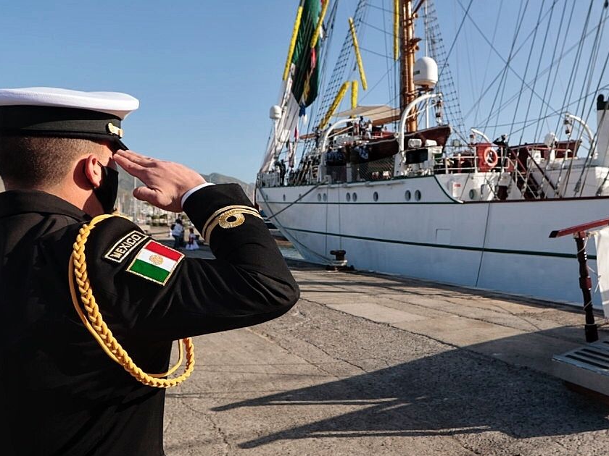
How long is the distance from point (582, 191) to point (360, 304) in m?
5.75

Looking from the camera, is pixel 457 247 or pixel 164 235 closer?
pixel 457 247

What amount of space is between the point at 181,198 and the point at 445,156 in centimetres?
1327

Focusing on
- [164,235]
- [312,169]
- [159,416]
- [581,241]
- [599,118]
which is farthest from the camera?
[164,235]

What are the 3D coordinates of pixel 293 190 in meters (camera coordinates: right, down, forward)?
(-0.33, -1.47, 21.86)

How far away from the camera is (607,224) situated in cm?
461

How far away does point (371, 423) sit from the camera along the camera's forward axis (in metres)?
3.88

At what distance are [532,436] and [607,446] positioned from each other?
46 centimetres

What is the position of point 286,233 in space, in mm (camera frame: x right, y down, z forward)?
(-594, 214, 22280)

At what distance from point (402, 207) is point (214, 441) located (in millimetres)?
11273

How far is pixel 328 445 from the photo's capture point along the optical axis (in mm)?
3567

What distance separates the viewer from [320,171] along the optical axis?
770 inches

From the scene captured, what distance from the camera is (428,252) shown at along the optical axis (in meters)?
13.5

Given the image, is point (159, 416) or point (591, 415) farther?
point (591, 415)

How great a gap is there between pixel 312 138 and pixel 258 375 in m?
18.1

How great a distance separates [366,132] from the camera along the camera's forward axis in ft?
61.4

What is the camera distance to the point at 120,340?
45.9 inches

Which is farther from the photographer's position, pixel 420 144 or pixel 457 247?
pixel 420 144

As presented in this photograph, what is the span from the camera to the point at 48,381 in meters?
1.14

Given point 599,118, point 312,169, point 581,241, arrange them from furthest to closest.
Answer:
point 312,169 → point 599,118 → point 581,241

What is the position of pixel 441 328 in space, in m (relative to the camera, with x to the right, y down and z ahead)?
(1.76, 1.29, 6.81)

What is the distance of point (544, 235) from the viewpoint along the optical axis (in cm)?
1002

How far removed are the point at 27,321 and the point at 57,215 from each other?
26cm
